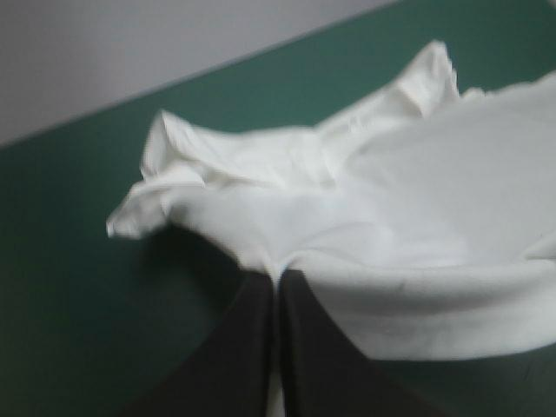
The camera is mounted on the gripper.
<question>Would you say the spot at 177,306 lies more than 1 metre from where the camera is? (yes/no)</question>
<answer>no</answer>
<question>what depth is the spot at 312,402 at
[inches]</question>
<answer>2.4 inches</answer>
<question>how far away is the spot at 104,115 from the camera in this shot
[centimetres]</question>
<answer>59.0 centimetres</answer>
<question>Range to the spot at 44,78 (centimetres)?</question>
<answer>60.9 centimetres</answer>
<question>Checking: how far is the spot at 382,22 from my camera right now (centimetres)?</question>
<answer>69.7 centimetres</answer>
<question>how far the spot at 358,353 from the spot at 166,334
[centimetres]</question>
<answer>41.2 centimetres</answer>
